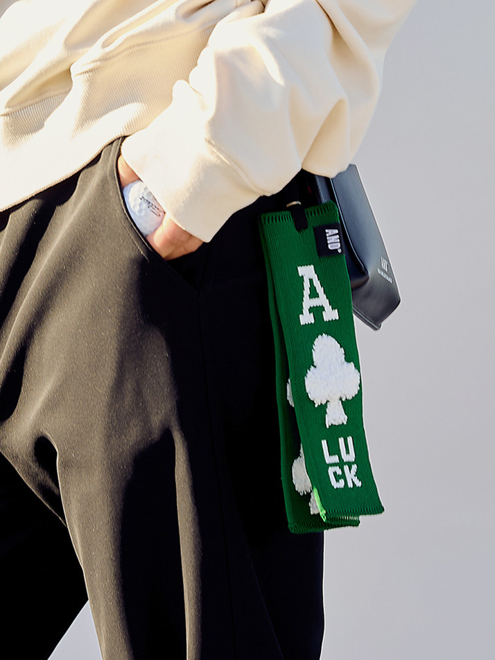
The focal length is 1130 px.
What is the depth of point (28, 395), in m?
0.92
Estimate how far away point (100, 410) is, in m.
0.87
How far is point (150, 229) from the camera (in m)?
0.84
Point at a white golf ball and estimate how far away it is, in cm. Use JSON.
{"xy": [143, 206], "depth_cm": 84.4}
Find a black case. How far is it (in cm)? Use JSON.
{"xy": [357, 243], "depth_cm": 96.7}
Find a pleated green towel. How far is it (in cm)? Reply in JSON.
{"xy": [318, 374], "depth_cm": 88.5}
